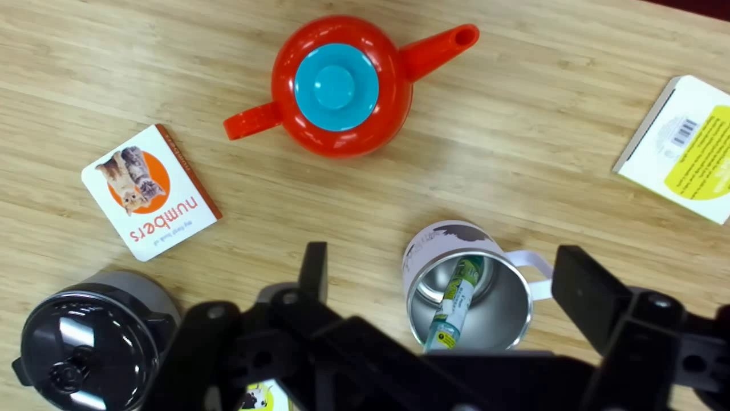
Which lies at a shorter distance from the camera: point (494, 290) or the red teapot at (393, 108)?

The red teapot at (393, 108)

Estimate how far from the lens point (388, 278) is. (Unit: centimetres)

39.9 centimetres

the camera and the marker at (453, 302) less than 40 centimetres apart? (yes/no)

Yes

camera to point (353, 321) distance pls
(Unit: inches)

3.9 inches

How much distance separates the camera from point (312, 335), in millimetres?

95 millimetres

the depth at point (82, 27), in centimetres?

36.3 centimetres

